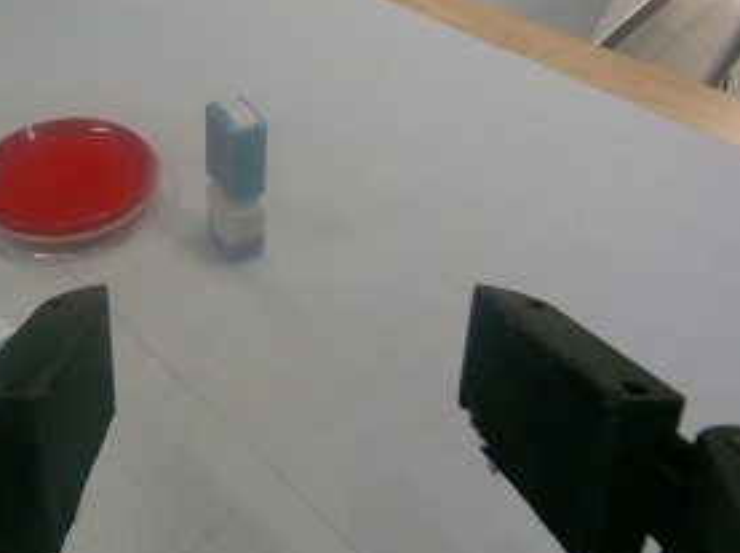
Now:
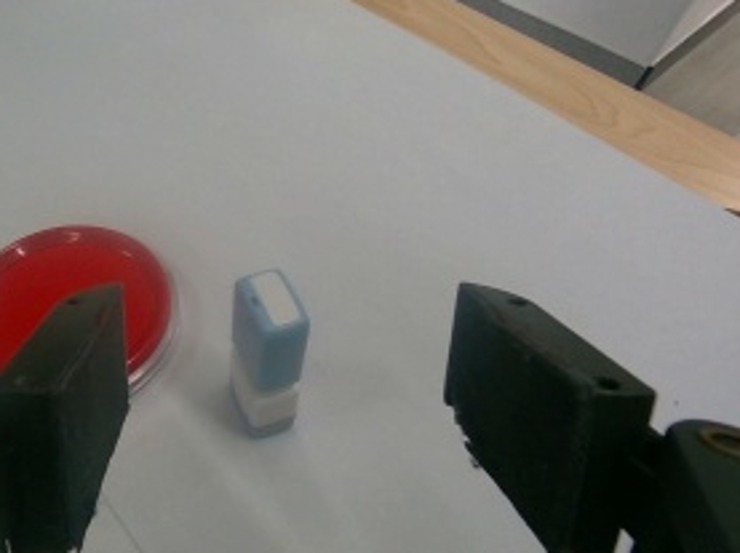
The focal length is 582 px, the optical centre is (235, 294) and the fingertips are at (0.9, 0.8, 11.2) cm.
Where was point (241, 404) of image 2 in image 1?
[218, 234]
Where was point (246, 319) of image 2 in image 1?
[217, 127]
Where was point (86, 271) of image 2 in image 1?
[80, 149]
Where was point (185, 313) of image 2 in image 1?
[166, 183]
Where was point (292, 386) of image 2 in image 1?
[258, 199]
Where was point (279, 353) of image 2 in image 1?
[245, 161]
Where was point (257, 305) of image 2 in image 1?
[224, 115]
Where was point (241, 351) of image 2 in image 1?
[215, 172]
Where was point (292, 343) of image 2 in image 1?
[254, 146]
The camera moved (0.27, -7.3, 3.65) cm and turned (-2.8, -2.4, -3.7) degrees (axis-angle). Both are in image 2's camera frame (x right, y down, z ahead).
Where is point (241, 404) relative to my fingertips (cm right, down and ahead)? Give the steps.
Match in image 1: (218, 234)
Lens distortion: small
Corrected for the turn = (218, 234) rotated by (2.8, 2.4, 3.7) degrees = (247, 205)
Parallax in y = 205 - 404 = -199 px
Pixels from centre = 205 - 294 = -89 px
Depth = (focal length · move down - pixels from centre · move ahead) / parallax = (582 · (-7.3) - (-89) · 3.65) / (-199) = (-4248.6 - (-324.85)) / (-199) = -3923.75 / (-199) = 19.7 cm
Right of the camera = (x - centre x) · depth / focal length = (241 - 235) · 19.7 / 582 = 0.2 cm
Down from the camera = (y - centre y) · depth / focal length = (404 - 294) · 19.7 / 582 = 3.7 cm
From the fingertips = (right, down, depth) - fingertips = (0.2, 3.7, 19.7) - (0.9, 0.8, 11.2) = (-0.7, 2.9, 8.5) cm
Would closing now pinch that exact spot? no
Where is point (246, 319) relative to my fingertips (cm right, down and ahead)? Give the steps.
Match in image 1: (217, 127)
Lens distortion: small
Corrected for the turn = (217, 127) rotated by (2.8, 2.4, 3.7) degrees = (253, 96)
Parallax in y = 96 - 319 = -223 px
Pixels from centre = 96 - 294 = -198 px
Depth = (focal length · move down - pixels from centre · move ahead) / parallax = (582 · (-7.3) - (-198) · 3.65) / (-223) = (-4248.6 - (-722.7)) / (-223) = -3525.9 / (-223) = 15.8 cm
Right of the camera = (x - centre x) · depth / focal length = (246 - 235) · 15.8 / 582 = 0.3 cm
Down from the camera = (y - centre y) · depth / focal length = (319 - 294) · 15.8 / 582 = 0.7 cm
From the fingertips = (right, down, depth) - fingertips = (0.3, 0.7, 15.8) - (0.9, 0.8, 11.2) = (-0.6, -0.1, 4.6) cm
Would closing now pinch that exact spot? no
